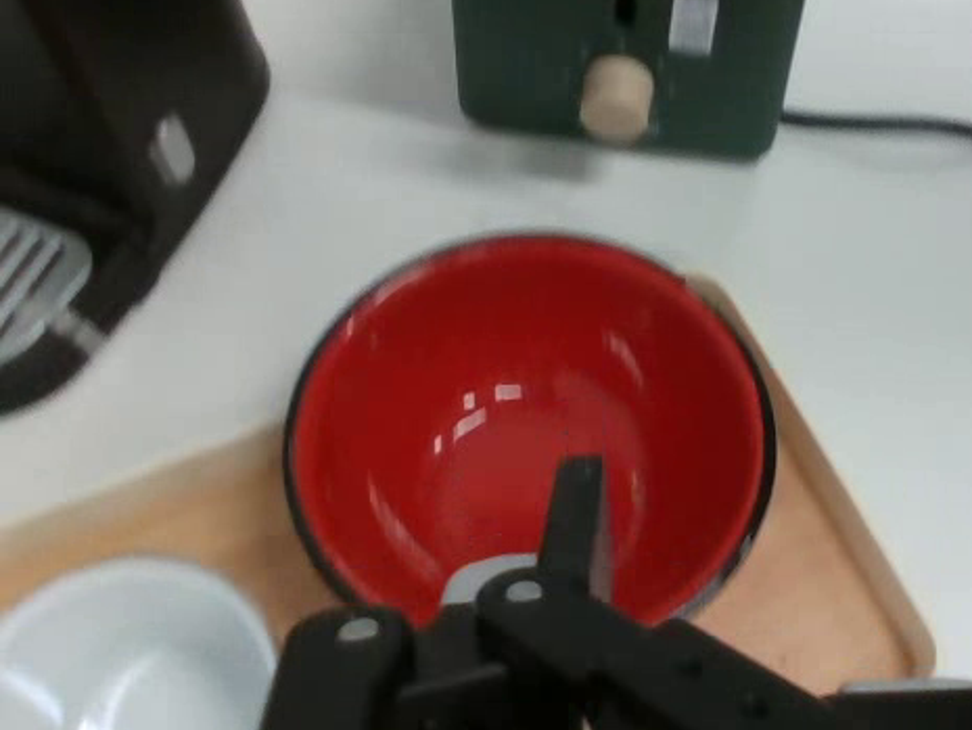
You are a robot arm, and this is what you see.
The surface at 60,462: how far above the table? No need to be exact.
approx. 0 inches
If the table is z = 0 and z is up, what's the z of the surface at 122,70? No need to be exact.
approx. 4 inches
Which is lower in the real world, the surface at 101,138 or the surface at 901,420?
the surface at 901,420
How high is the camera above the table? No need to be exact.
approx. 17 inches
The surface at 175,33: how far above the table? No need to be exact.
approx. 3 inches
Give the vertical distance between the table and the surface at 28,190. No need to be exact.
approx. 1 inch
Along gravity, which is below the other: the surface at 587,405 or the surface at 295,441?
the surface at 587,405
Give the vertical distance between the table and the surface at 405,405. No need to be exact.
approx. 1 inch
